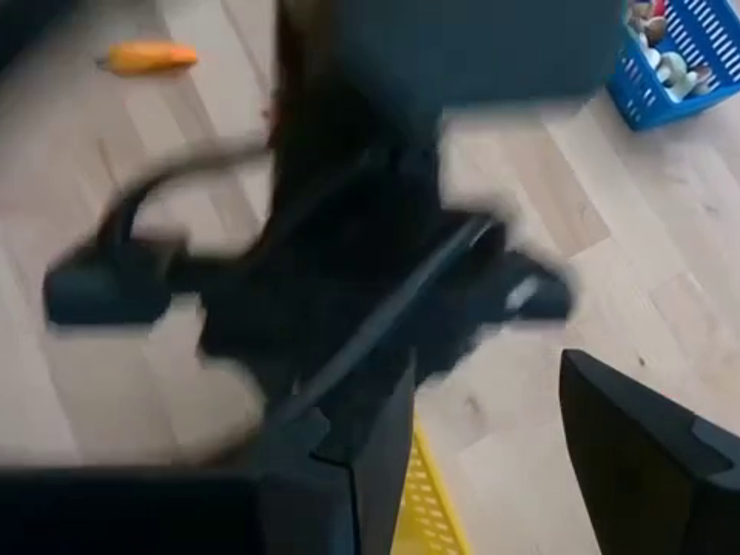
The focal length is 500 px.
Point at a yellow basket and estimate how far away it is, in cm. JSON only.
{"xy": [427, 532], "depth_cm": 28.6}
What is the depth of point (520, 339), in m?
0.346
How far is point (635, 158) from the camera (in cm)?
41.6
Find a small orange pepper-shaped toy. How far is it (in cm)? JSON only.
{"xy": [142, 56], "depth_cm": 33.6}
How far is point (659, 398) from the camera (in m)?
0.080
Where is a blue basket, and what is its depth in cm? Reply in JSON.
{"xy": [708, 37], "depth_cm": 43.1}
